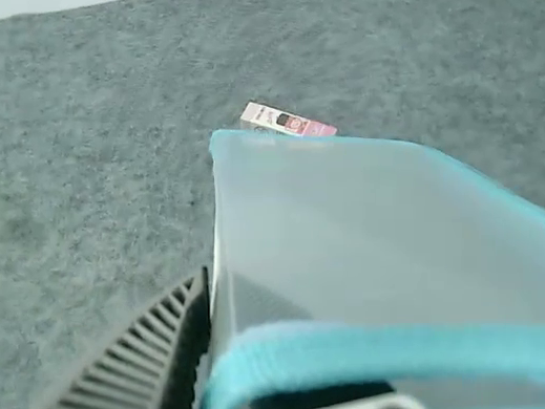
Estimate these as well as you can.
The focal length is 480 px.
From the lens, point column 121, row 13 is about 329 millimetres away.
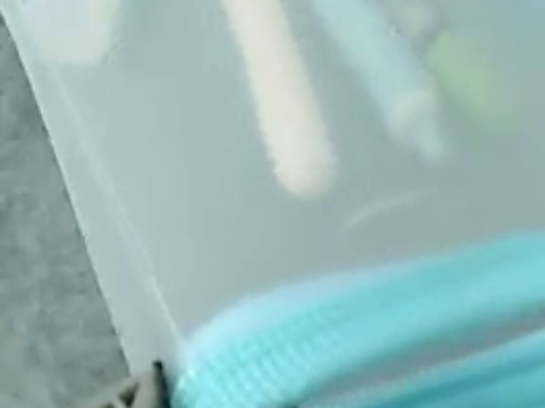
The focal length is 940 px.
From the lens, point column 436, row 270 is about 120 millimetres away.
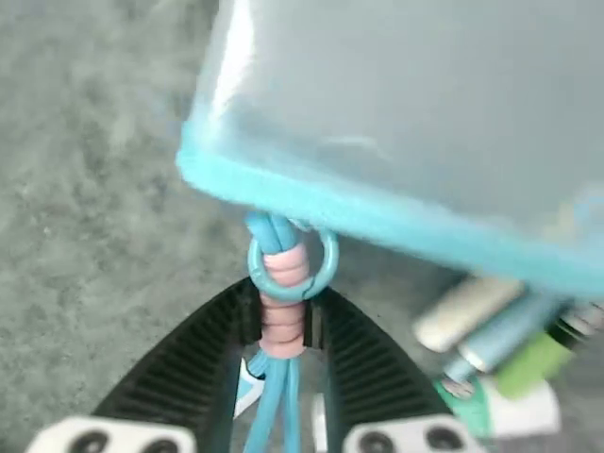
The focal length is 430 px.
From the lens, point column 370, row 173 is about 132 millimetres away.
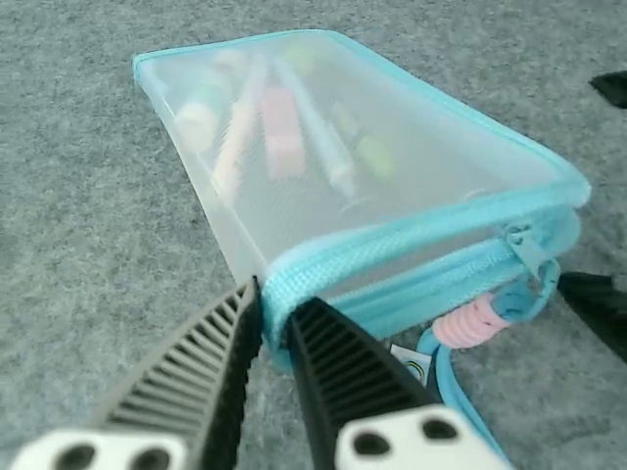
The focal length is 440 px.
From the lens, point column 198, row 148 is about 205 millimetres away.
